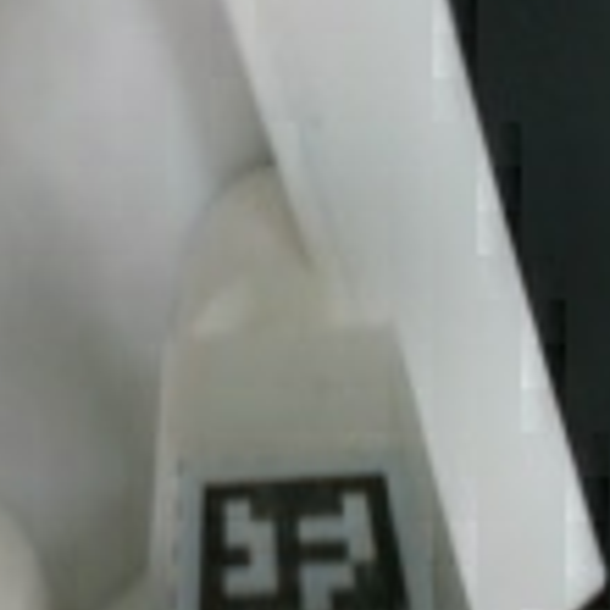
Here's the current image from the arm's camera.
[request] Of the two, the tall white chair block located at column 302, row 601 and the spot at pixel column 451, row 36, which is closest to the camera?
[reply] The tall white chair block located at column 302, row 601.
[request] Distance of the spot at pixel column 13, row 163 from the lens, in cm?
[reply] Its depth is about 14.7 cm.
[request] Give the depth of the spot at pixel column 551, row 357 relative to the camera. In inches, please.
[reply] 6.3 in.
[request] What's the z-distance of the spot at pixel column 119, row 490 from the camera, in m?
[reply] It's about 0.162 m away.
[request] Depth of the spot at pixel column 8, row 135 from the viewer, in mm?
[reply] Depth: 146 mm.
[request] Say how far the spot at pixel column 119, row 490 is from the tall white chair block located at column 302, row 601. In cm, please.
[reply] Looks like 9.2 cm.
